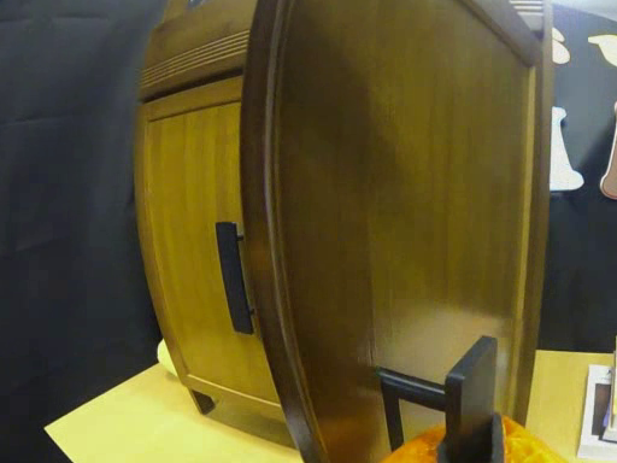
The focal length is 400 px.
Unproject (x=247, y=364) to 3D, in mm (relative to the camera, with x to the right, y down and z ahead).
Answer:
(-99, 202, 514)

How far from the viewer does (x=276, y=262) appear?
106mm

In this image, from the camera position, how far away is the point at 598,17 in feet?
3.011

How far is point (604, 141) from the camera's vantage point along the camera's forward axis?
30.05 inches

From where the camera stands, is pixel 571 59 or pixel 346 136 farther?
pixel 571 59

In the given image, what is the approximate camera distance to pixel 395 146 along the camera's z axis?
0.446 ft

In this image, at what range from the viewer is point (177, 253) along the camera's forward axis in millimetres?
534

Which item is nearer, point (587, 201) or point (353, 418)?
point (353, 418)

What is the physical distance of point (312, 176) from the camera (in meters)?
0.111

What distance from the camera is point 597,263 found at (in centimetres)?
78.9

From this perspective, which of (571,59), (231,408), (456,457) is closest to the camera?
(456,457)

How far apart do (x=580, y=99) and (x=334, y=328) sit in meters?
1.102

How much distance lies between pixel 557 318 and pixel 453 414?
897mm

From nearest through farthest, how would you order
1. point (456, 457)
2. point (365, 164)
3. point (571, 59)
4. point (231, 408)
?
1. point (456, 457)
2. point (365, 164)
3. point (231, 408)
4. point (571, 59)

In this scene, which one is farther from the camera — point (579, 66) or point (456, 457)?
point (579, 66)

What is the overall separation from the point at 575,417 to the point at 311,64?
654 millimetres

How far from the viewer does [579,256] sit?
0.773m

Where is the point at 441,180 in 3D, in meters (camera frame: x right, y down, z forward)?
(0.059, -0.027, 0.164)

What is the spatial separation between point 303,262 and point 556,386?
67.2 centimetres

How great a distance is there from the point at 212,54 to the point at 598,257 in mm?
1008

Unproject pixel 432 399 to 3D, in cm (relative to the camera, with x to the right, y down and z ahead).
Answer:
(3.8, 6.6, 11.6)

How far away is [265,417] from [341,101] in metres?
0.647

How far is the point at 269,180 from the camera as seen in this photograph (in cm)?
10.2
